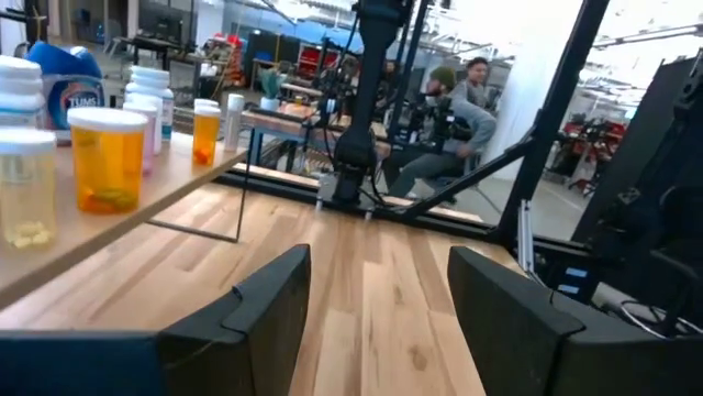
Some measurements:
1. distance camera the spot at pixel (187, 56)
4937 millimetres.
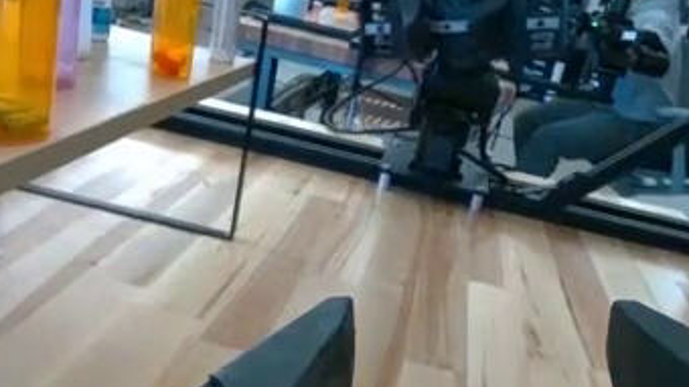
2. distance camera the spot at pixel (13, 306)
421 millimetres.
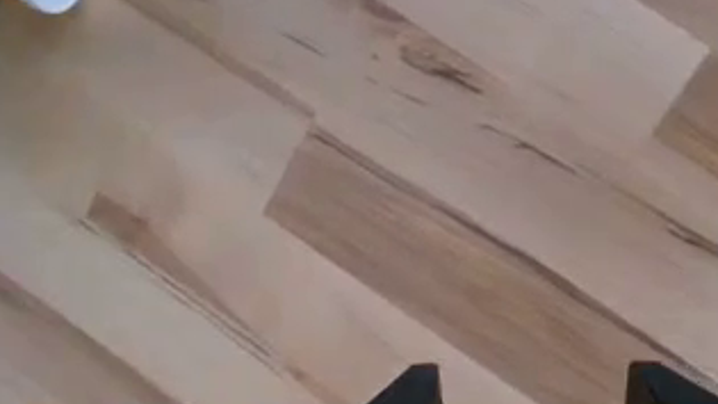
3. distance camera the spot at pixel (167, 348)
303 millimetres.
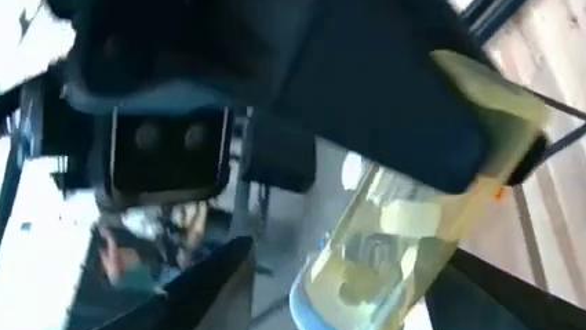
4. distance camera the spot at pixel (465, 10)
715 millimetres.
